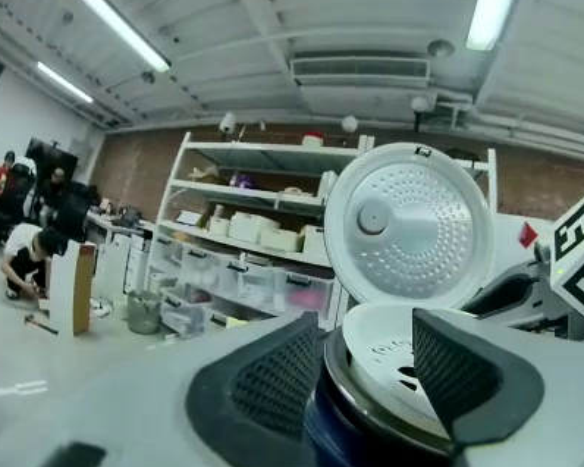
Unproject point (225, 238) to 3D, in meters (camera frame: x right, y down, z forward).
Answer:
(-0.532, 0.045, 1.835)

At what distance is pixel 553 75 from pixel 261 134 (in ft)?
10.165

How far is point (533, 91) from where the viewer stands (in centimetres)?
95.2

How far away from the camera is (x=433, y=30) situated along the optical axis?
0.892m

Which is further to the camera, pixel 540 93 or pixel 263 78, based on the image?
pixel 263 78

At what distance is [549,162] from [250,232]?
300.5 centimetres

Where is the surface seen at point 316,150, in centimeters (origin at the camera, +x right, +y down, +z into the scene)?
(16.1, -62.2, 159.5)

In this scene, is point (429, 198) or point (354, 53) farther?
point (354, 53)

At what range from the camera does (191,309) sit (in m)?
1.740

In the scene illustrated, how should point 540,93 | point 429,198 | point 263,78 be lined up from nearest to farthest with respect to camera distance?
point 429,198, point 540,93, point 263,78

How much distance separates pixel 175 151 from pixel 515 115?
14.832 feet

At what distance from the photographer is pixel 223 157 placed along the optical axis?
7.576 feet

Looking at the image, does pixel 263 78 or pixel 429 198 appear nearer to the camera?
pixel 429 198

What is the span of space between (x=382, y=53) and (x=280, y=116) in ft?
4.456

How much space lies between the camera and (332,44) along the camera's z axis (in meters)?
1.528

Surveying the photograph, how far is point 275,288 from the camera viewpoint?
1522 mm

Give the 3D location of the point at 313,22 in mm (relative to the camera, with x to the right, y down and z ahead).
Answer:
(41, -1688, 1348)

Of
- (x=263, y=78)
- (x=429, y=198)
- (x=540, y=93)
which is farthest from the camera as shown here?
(x=263, y=78)

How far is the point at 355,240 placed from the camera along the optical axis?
10.77 inches

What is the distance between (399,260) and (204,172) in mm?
2283

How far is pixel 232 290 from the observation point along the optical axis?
1.654 metres

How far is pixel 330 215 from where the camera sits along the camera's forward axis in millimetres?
268

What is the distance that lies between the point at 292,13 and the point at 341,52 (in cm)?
54.3
